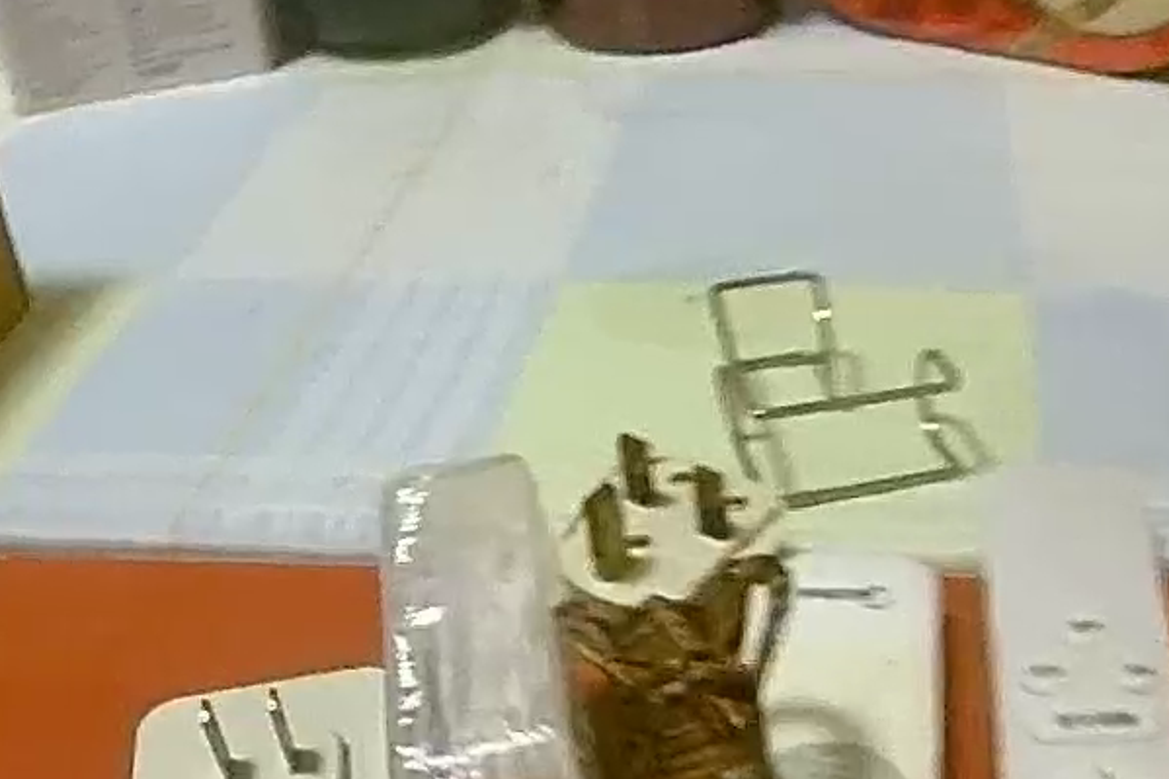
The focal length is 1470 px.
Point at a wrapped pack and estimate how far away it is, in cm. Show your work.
Position in the image: (483, 713)
Endpoints: (390, 739), (570, 702)
Size in pixels = √((570 - 390)² + (739 - 702)²) = 184 px
Actual size ≈ 3.0 cm
Distance = focal length · actual size / size in pixels = 1470 · 3.0 / 184 = 24.0 cm
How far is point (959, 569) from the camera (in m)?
0.338
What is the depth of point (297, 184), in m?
0.552
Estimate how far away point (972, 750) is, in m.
0.293
